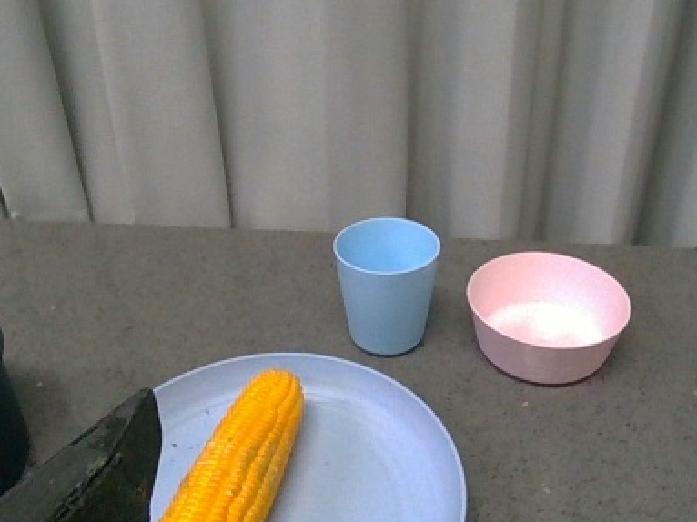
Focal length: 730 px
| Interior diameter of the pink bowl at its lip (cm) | 11.1 |
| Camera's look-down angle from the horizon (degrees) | 32 |
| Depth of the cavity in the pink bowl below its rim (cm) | 4.3 |
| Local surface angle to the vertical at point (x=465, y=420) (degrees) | 90 |
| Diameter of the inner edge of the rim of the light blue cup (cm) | 7.0 |
